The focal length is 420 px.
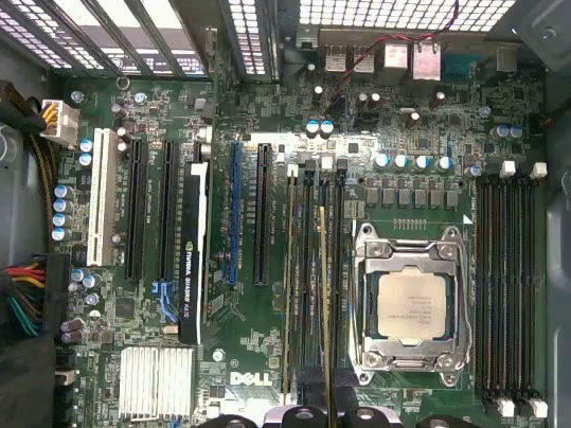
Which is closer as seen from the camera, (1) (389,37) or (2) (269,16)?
(2) (269,16)

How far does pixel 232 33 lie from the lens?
0.716 feet

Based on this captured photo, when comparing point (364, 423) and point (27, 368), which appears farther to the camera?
point (27, 368)

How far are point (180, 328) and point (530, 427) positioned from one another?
0.759 ft

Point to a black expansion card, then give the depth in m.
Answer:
[193, 252], 0.203 m

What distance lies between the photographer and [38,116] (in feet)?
0.792

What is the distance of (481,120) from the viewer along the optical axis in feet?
0.908

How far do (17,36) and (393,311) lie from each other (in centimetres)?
26.6

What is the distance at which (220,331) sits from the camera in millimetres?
269

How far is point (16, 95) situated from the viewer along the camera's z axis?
235 millimetres

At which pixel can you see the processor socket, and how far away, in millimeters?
(408, 306), 260 millimeters

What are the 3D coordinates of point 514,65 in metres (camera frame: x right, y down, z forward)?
(0.142, -0.092, 0.254)

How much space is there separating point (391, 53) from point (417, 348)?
183 mm

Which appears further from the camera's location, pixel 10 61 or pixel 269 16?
pixel 10 61

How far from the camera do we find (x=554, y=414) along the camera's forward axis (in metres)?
0.254

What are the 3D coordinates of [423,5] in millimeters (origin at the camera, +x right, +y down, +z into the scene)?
(73, -111, 221)

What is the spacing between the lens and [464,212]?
10.67 inches

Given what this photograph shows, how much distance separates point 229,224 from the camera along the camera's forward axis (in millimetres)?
250

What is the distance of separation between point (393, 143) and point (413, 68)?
4.9cm
